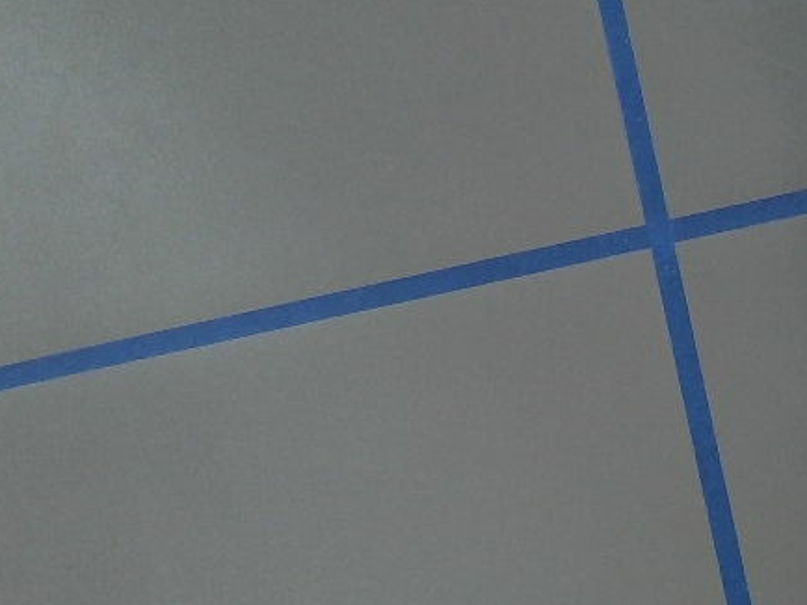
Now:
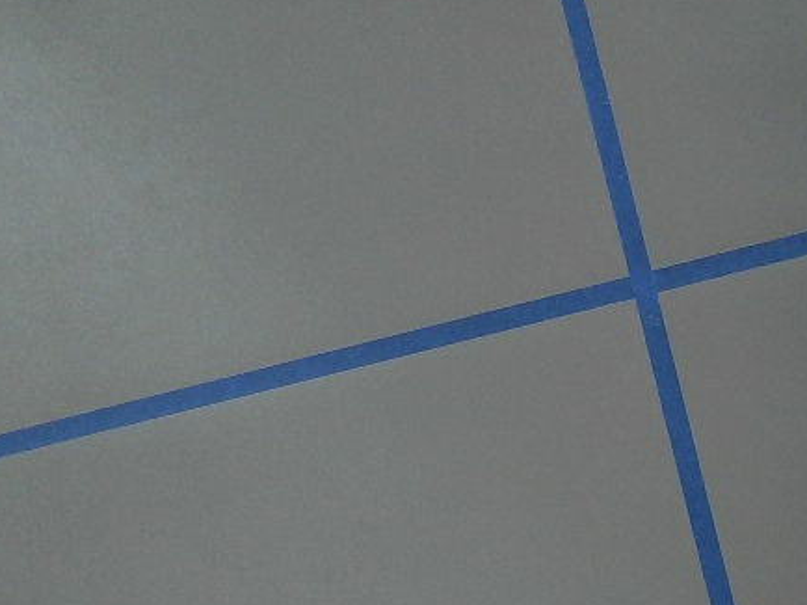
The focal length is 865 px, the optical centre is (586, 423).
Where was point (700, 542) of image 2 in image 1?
[710, 505]
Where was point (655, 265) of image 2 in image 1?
[673, 214]
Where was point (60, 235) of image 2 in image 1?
[43, 162]
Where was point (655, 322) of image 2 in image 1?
[671, 274]
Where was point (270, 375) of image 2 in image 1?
[264, 317]
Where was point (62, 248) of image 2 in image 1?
[45, 176]
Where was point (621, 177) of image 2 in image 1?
[641, 120]
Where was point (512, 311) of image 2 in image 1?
[521, 258]
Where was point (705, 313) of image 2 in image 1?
[724, 266]
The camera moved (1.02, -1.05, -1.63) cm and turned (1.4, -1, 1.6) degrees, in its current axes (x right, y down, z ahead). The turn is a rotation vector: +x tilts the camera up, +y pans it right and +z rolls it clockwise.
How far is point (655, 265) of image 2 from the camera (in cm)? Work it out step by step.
Same point in image 1: (673, 214)
Lens distortion: small
With the camera's turn undone = (673, 214) rotated by (-1.4, 1, -1.6) degrees = (682, 233)
Disparity in y = 233 − 265 = -32 px
Pixels from centre = 233 − 423 = -190 px
Depth = (focal length × move down − pixels from centre × move ahead) ÷ disparity = (865 × (-1.05) − (-190) × (-1.63)) ÷ (-32) = (-908.25 − 309.7) ÷ (-32) = -1217.95 ÷ (-32) = 38.1 cm
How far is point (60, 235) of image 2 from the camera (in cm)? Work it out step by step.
Same point in image 1: (43, 162)
Lens distortion: small
With the camera's turn undone = (43, 162) rotated by (-1.4, 1, -1.6) degrees = (61, 202)
Disparity in y = 202 − 235 = -33 px
Pixels from centre = 202 − 423 = -221 px
Depth = (focal length × move down − pixels from centre × move ahead) ÷ disparity = (865 × (-1.05) − (-221) × (-1.63)) ÷ (-33) = (-908.25 − 360.23) ÷ (-33) = -1268.48 ÷ (-33) = 38.4 cm
